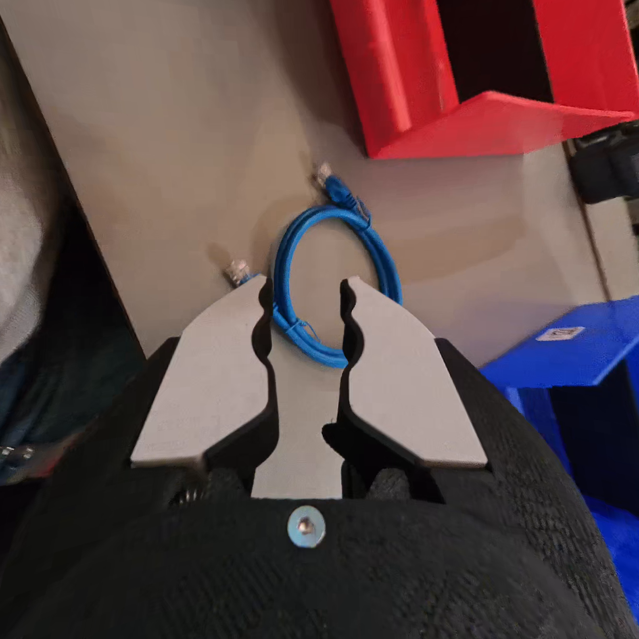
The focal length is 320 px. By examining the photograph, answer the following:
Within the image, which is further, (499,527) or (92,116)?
(92,116)

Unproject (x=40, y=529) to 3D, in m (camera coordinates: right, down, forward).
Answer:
(-0.046, 0.034, 0.054)

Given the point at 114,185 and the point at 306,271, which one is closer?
the point at 114,185

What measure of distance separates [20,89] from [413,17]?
13.08 inches

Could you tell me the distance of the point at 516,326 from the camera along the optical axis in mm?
364

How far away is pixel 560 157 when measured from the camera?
1.468 ft

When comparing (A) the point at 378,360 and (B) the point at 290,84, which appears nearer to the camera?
(A) the point at 378,360

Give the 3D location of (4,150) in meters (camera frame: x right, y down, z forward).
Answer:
(-0.154, -0.083, 0.149)

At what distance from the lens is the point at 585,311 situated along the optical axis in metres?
0.41

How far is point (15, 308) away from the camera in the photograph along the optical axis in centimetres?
17.0

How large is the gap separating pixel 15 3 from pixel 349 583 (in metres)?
0.27

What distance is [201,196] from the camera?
192 mm

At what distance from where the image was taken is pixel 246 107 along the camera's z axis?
0.685 feet

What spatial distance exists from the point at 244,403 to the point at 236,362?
0.01 m

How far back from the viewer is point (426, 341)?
0.09 meters

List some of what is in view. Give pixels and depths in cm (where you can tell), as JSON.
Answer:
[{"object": "coiled blue cable", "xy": [381, 261]}, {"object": "red bin", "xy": [383, 39], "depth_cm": 20.6}, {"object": "beige table", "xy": [173, 81], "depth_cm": 18.4}, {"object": "blue bin", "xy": [634, 458], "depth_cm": 32.9}]

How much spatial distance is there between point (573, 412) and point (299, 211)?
0.36 metres

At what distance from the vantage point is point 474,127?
229 millimetres
